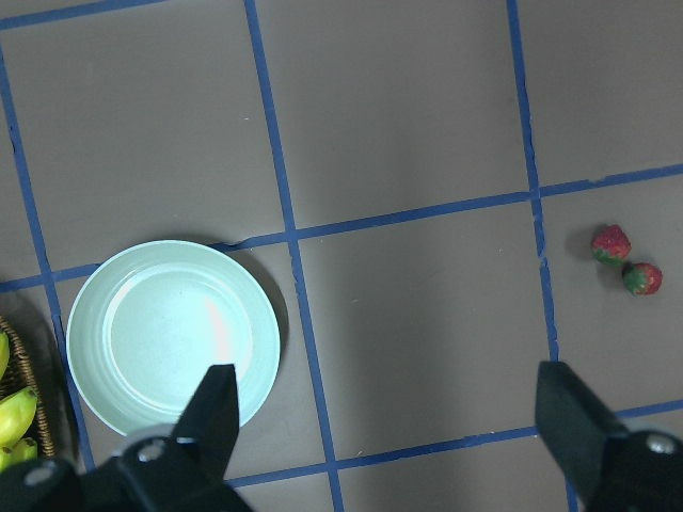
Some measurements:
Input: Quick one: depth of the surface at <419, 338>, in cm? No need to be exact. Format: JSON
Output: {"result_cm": 48}
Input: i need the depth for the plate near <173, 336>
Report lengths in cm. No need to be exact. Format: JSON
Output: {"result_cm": 47}
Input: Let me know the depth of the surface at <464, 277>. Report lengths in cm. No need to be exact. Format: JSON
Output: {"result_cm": 47}
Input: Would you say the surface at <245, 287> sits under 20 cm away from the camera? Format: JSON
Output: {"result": false}
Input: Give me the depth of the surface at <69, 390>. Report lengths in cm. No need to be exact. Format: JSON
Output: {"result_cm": 47}
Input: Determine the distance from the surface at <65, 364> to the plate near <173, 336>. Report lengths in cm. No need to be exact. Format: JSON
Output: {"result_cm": 11}
